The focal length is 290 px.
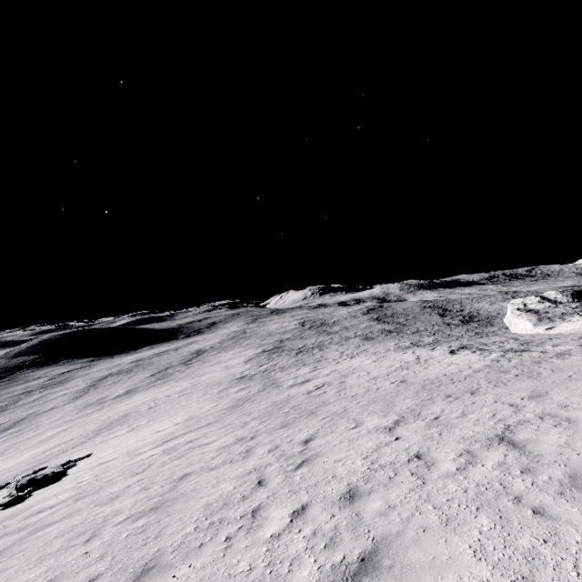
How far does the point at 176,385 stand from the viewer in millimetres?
41375

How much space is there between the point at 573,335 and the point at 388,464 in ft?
89.9

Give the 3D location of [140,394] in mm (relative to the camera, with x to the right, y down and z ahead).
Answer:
(-21350, 14642, 41281)

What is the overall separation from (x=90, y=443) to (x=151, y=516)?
808 inches

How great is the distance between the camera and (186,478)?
29.8 ft

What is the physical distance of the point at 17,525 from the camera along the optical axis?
8984mm

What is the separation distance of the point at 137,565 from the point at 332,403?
1046cm

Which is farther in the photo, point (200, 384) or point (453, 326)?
point (453, 326)

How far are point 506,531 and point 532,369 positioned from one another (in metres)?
12.2

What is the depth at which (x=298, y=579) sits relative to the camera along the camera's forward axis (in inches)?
171

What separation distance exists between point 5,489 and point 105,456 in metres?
6.06

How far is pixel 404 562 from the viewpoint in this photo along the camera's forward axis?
4.21m

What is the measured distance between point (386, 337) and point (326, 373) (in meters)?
26.2

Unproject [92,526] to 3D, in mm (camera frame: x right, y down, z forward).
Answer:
(-5118, 6079, 7496)

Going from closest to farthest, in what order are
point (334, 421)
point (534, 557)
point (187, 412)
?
point (534, 557) → point (334, 421) → point (187, 412)

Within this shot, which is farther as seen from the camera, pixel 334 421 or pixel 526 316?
pixel 526 316

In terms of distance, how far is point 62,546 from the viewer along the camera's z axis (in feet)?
22.8

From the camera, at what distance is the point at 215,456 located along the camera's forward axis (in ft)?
34.3

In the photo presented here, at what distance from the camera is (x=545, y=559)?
12.3 feet

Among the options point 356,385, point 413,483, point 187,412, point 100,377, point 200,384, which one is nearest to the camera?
point 413,483

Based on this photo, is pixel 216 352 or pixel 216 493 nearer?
pixel 216 493

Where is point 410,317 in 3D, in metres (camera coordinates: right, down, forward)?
(28.35, 6.36, 69.00)

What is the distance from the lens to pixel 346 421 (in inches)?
444
